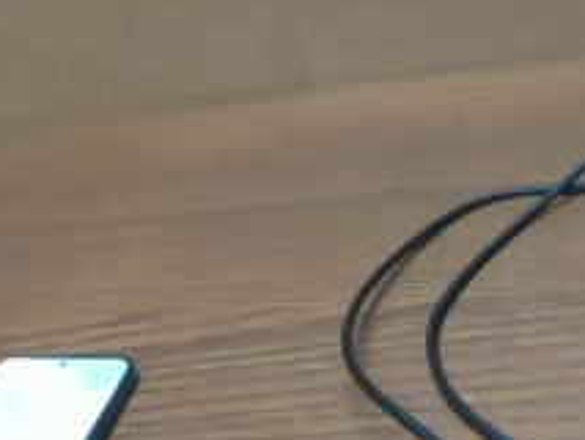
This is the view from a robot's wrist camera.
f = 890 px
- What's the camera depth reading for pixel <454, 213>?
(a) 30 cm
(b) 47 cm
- b
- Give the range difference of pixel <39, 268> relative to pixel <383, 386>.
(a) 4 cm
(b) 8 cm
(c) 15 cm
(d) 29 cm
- c
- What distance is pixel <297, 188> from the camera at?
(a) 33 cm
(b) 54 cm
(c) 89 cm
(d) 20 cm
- b
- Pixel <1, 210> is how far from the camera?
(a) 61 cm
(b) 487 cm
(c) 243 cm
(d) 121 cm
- a
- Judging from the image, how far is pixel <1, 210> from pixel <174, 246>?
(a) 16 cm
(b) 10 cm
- a
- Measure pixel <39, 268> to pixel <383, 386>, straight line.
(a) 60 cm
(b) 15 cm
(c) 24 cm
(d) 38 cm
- c
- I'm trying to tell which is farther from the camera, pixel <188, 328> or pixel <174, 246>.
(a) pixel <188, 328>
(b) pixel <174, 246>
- b
